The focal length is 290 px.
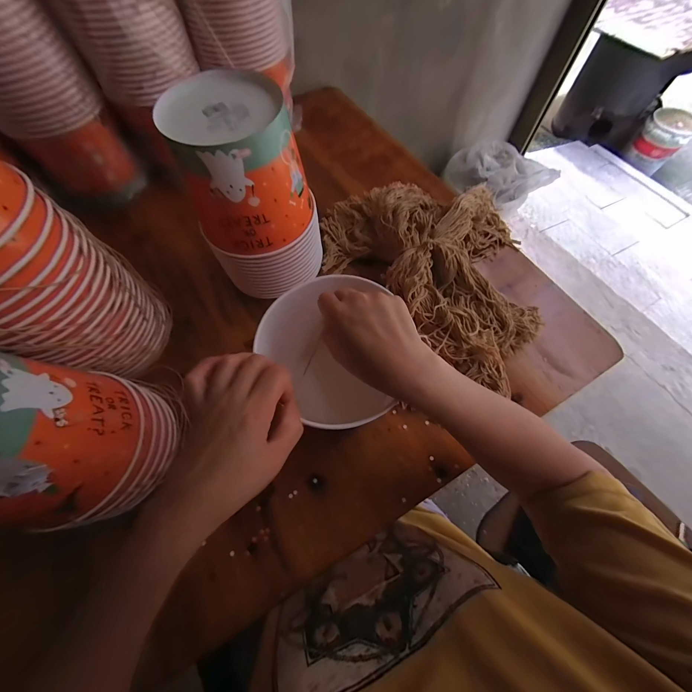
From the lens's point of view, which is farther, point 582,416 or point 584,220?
point 584,220

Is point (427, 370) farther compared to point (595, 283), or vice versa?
point (595, 283)

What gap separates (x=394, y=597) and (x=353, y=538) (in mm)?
114

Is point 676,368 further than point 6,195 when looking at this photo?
Yes

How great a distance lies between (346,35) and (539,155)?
181.3 cm

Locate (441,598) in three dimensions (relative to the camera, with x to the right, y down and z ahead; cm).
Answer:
(7.0, 18.6, 21.4)

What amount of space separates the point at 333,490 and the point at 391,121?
1.028 metres

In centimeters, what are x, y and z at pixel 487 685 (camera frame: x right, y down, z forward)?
(8.0, 19.2, 16.5)

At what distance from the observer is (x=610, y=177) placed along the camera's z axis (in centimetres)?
186.1

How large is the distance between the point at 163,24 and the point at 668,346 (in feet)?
5.772

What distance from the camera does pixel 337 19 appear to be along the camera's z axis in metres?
0.650

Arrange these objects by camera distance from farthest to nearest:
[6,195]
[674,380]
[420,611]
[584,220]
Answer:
[584,220] → [674,380] → [6,195] → [420,611]

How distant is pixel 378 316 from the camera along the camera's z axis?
0.250m

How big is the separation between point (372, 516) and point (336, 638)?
0.468 ft

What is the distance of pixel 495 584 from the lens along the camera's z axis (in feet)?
0.703

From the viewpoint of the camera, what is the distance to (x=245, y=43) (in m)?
0.475

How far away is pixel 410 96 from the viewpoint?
0.878 m

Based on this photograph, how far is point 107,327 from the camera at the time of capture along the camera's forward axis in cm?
35.7

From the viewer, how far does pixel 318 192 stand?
56.8 cm

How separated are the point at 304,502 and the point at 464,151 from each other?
1218 millimetres

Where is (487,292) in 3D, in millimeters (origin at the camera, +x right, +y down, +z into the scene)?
(196, -74, 404)

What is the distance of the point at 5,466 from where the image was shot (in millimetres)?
214

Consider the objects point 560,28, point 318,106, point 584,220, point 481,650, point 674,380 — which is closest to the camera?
point 481,650
